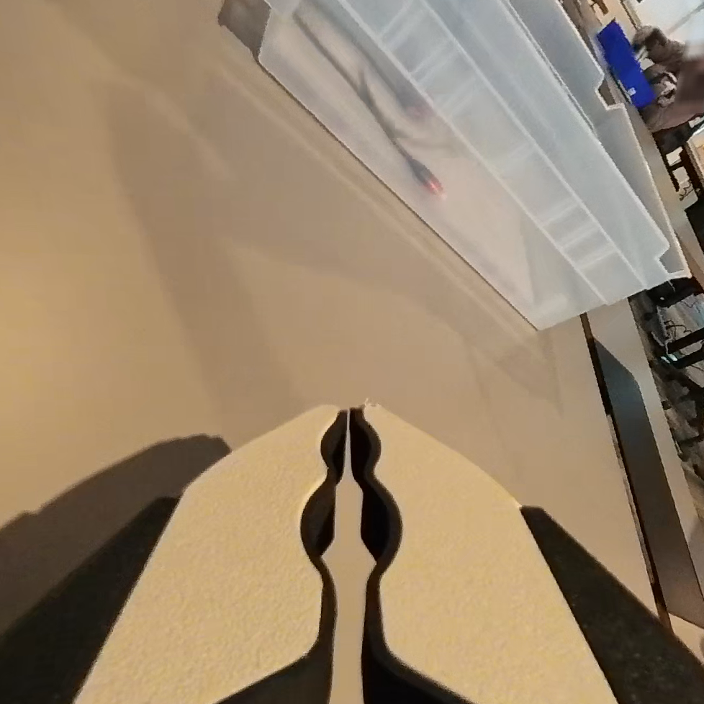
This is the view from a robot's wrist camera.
* **depth reading for the spot at pixel (507,635) (mm):** 70
* **depth at the spot at pixel (3,691) (mm):** 59
* **more distant: the spot at pixel (22,584) or the spot at pixel (589,299):** spot at pixel (589,299)
